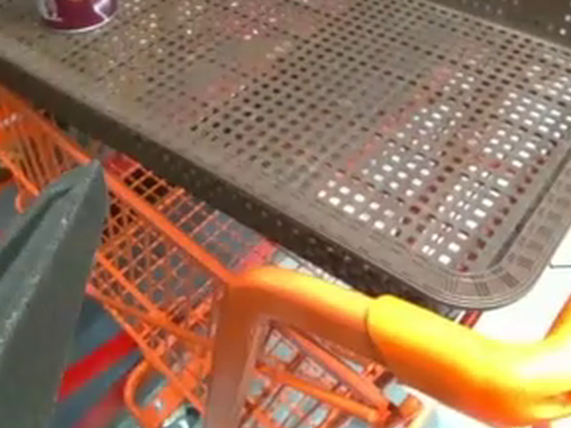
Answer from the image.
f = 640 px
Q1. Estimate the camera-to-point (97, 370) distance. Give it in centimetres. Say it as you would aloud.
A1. one hundred three centimetres

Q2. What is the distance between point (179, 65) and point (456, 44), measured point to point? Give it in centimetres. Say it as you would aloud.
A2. twenty-one centimetres

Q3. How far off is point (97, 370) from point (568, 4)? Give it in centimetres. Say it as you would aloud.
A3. eighty-six centimetres

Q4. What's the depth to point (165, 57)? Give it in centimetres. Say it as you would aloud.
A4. forty-nine centimetres

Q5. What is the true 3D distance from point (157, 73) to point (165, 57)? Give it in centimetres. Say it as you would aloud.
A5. two centimetres

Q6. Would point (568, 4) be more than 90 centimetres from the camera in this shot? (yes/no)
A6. no

